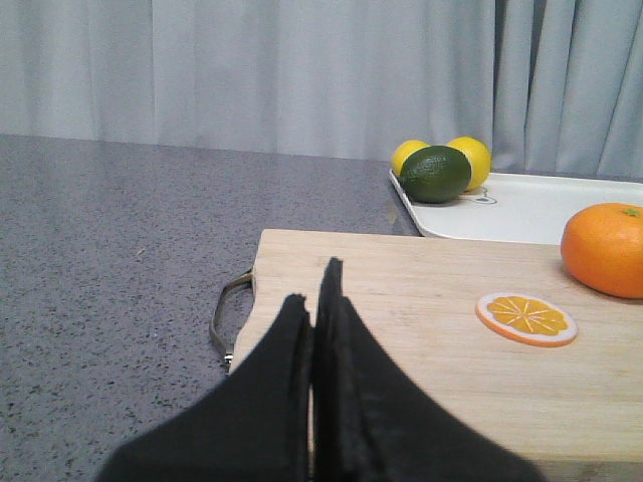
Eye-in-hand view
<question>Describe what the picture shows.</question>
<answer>A dark gripper reaches over a light wooden board holding an orange slice and a whole orange fruit, with a white tray of green and yellow produce behind it on a dark speckled surface.</answer>
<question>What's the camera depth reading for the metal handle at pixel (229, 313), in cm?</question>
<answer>~31.3 cm.</answer>
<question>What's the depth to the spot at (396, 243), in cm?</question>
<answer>~40.8 cm.</answer>
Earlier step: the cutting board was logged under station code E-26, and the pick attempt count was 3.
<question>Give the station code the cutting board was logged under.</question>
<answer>The cutting board was logged under station code E-26.</answer>
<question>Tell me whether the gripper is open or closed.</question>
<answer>The gripper appears to be closed.</answer>
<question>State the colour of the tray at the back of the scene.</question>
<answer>The tray is white.</answer>
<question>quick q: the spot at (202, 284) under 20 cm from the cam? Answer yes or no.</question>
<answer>No.</answer>
